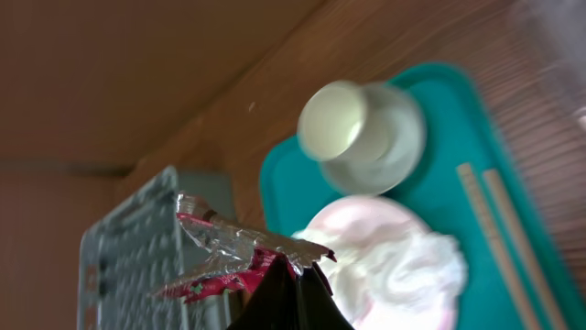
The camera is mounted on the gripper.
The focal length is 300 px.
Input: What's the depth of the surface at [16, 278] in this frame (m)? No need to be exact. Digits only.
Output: 0.71
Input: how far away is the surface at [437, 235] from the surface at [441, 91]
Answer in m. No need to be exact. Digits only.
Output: 0.15
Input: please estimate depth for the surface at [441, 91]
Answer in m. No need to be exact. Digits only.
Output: 0.31
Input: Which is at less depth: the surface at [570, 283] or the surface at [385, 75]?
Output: surface at [570, 283]
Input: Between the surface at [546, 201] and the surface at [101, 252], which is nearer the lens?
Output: surface at [546, 201]
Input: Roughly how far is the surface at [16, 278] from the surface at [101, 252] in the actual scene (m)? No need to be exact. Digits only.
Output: 0.18
